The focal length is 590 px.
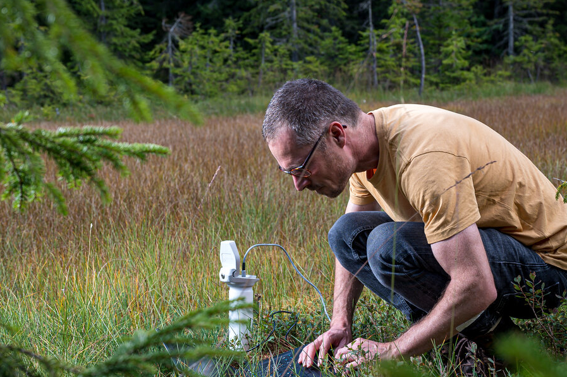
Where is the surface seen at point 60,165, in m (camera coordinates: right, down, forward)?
(-0.43, -0.04, 1.19)

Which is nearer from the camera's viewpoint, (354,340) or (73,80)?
(73,80)

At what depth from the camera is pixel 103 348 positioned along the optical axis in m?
2.67

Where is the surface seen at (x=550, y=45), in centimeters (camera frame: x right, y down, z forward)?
(1203, -646, 2641)

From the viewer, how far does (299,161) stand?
7.82ft

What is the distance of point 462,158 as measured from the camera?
7.01ft

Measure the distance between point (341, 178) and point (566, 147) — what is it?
4.54 m

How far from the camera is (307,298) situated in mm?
3315

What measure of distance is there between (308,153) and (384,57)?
61.0 feet

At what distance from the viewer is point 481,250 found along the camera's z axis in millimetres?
2035

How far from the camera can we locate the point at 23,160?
3.87 feet

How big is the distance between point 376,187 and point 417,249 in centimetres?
35

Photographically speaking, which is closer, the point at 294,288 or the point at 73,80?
the point at 73,80

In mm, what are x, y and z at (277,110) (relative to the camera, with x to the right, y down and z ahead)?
(-23, -307, 2382)

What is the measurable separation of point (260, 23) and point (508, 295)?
79.5 feet

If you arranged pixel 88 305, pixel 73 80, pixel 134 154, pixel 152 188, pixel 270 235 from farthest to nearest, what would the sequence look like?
1. pixel 152 188
2. pixel 270 235
3. pixel 88 305
4. pixel 134 154
5. pixel 73 80

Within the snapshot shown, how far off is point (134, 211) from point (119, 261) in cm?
92

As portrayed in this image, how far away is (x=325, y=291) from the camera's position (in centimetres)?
332

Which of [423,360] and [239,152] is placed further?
[239,152]

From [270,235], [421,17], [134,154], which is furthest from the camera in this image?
[421,17]

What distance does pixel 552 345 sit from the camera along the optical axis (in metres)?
2.29

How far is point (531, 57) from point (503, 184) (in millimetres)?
23321

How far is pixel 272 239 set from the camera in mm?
4062
